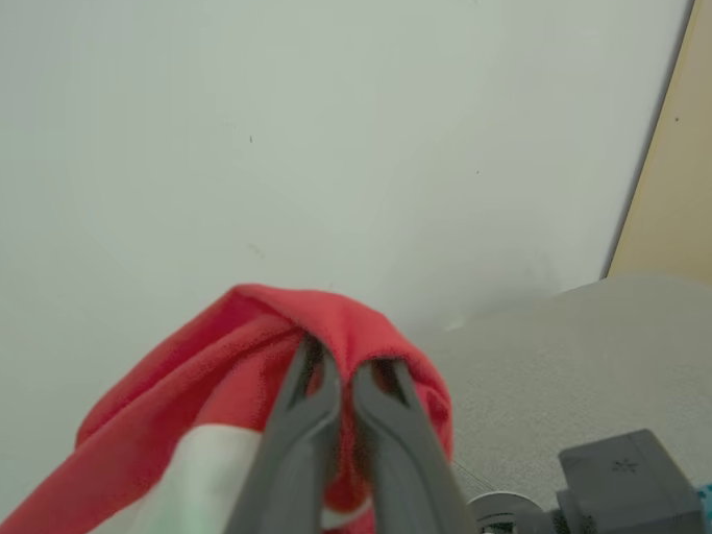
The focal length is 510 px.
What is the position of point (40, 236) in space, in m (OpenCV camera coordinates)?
(-0.361, -0.036, 0.564)

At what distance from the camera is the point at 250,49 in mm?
676

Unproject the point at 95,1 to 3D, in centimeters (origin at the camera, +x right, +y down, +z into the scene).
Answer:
(-27.8, -28.5, 53.6)

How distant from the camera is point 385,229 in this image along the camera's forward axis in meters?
0.962

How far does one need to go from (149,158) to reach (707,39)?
146.2 cm

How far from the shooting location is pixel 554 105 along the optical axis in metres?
1.229

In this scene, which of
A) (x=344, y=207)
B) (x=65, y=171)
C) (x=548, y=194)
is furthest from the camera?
(x=548, y=194)

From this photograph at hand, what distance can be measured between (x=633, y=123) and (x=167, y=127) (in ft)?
4.715

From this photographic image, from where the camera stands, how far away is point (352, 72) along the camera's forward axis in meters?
0.802

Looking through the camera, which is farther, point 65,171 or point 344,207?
point 344,207

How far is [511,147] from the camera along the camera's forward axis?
115.7 cm

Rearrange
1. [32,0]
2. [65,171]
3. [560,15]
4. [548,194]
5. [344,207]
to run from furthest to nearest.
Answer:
1. [548,194]
2. [560,15]
3. [344,207]
4. [65,171]
5. [32,0]

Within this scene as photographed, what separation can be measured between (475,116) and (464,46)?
141 millimetres

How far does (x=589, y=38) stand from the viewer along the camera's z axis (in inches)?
48.80

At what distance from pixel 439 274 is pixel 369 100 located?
0.432m

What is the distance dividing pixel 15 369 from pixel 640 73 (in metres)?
1.668

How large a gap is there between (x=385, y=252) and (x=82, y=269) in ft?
1.773

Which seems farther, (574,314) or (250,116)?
(574,314)

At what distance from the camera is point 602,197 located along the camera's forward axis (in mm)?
1578

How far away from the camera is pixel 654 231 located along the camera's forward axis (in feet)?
5.029

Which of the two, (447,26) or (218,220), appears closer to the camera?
(218,220)

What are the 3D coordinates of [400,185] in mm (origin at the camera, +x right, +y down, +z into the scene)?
(83, -151, 953)

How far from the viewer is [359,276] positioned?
3.116 ft
